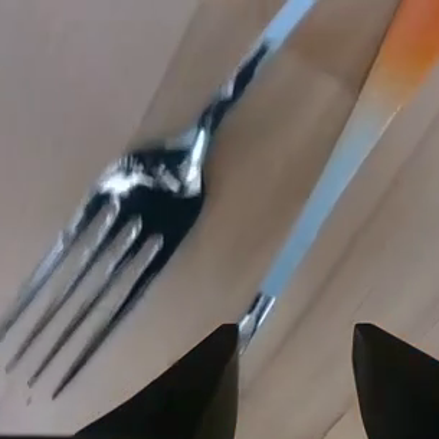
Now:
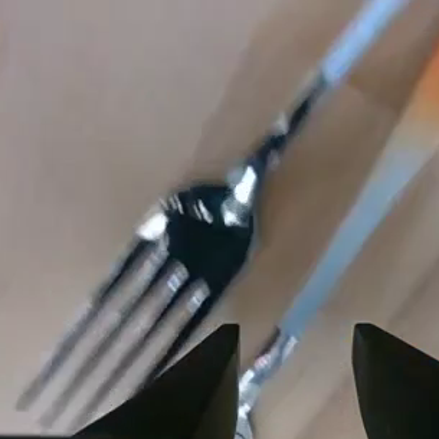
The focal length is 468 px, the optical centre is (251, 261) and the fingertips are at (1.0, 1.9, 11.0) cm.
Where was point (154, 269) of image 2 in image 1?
[113, 220]
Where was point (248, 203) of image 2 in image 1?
[199, 161]
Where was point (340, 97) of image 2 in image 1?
[280, 61]
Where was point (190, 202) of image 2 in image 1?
[144, 159]
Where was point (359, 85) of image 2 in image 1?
[298, 49]
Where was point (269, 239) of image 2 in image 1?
[220, 194]
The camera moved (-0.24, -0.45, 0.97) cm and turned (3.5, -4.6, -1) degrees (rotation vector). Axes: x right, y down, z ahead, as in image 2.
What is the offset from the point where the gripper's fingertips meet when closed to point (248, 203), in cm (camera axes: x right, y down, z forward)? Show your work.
Match in image 1: (199, 161)
Lens distortion: small
Without the rotation = (199, 161) rotated by (-3.5, 4.6, 1) degrees = (239, 190)
Parallax in y = 190 − 203 = -13 px
Pixels from centre = 190 − 261 = -71 px
Depth = (focal length × move down − pixels from centre × move ahead) / parallax = (468 × (-0.45) − (-71) × 0.97) / (-13) = (-210.6 − (-68.87)) / (-13) = -141.73 / (-13) = 10.9 cm
Right of the camera = (x − centre x) × depth / focal length = (248 − 251) × 10.9 / 468 = -0.1 cm
Down from the camera = (y − centre y) × depth / focal length = (203 − 261) × 10.9 / 468 = -1.4 cm
From the fingertips = (right, down, depth) − fingertips = (-0.1, -1.4, 10.9) − (1.0, 1.9, 11.0) = (-1.1, -3.3, -0.1) cm
Would the fingertips close on that exact spot? no
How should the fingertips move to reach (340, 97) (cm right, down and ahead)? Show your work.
Match in image 1: (280, 61)
Lens distortion: small
Without the rotation = (280, 61) rotated by (-3.5, 4.6, 1) degrees = (320, 93)
Parallax in x = 320 − 340 = -20 px
Pixels from centre = 320 − 251 = 69 px
Depth = (focal length × move right − pixels from centre × move ahead) / parallax = (468 × (-0.24) − 69 × 0.97) / (-20) = (-112.32 − 66.93) / (-20) = -179.25 / (-20) = 9.0 cm
Right of the camera = (x − centre x) × depth / focal length = (340 − 251) × 9.0 / 468 = 1.7 cm
Down from the camera = (y − centre y) × depth / focal length = (97 − 261) × 9.0 / 468 = -3.2 cm
From the fingertips = (right, down, depth) − fingertips = (1.7, -3.2, 9.0) − (1.0, 1.9, 11.0) = (0.7, -5.1, -2.0) cm
Would the fingertips close on that exact spot? no
